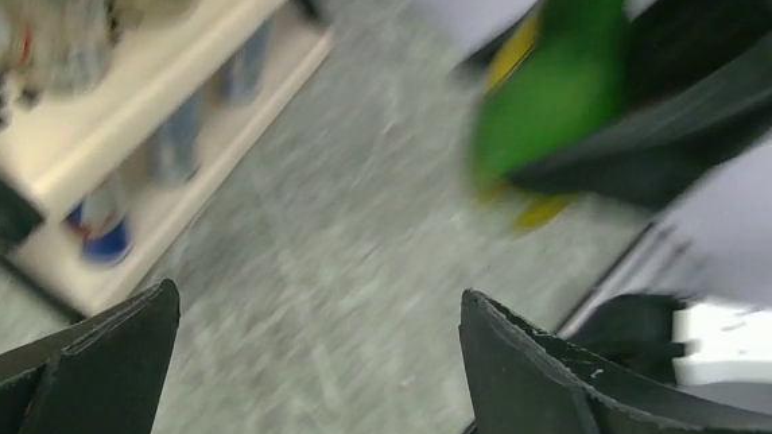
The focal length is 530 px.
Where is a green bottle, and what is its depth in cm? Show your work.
Position in the image: (558, 77)
Edge pixels: (515, 33), (623, 66)
Size in pixels = sqrt((623 - 515)**2 + (66 - 33)**2) = 113 px
Physical size ~ 4.5 cm
Distance = focal length * physical size / size in pixels = 530 * 4.5 / 113 = 21.1 cm
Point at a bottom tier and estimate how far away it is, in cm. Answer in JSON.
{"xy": [162, 209], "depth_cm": 52.3}
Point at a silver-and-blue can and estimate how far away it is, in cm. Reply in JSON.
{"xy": [100, 219], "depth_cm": 40.9}
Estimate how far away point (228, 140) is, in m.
0.58
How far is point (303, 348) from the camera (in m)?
0.52
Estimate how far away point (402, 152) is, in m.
0.68
